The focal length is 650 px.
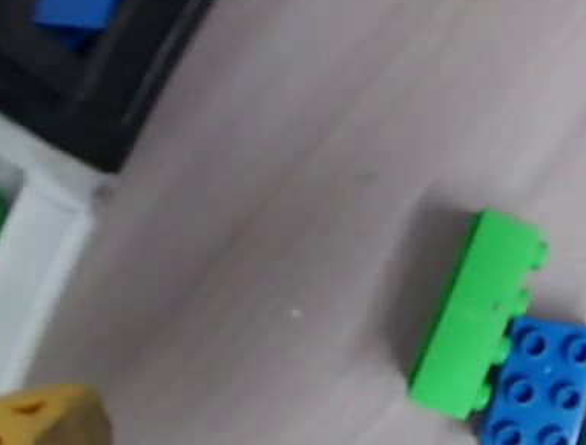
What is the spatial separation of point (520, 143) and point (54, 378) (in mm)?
202

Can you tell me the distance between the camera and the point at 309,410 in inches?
8.83

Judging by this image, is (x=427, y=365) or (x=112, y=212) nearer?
(x=427, y=365)

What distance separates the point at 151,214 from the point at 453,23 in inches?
5.17

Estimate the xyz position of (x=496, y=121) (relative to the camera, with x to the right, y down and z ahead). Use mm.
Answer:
(71, -34, 216)

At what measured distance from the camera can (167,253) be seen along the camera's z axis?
23.4 centimetres

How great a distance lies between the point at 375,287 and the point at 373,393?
0.038 m

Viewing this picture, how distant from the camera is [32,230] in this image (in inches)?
7.86

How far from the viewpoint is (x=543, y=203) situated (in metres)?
0.212

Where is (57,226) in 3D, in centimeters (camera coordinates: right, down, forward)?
(-7.8, 0.3, 20.2)

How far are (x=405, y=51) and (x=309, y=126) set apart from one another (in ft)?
0.144

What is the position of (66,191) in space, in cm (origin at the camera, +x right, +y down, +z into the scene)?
(-7.4, -0.8, 19.9)

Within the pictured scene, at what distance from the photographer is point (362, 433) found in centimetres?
22.1

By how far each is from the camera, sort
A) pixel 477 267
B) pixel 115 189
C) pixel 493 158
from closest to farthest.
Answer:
pixel 477 267, pixel 493 158, pixel 115 189

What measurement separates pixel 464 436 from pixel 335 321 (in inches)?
2.48

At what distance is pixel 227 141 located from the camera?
232 mm

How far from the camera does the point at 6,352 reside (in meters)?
0.206

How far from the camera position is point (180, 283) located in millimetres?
233

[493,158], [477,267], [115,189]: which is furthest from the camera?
[115,189]

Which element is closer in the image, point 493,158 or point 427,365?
point 427,365

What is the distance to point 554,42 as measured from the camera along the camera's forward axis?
21.3 cm

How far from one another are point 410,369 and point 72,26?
16.7cm

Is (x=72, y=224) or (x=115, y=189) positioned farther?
(x=115, y=189)
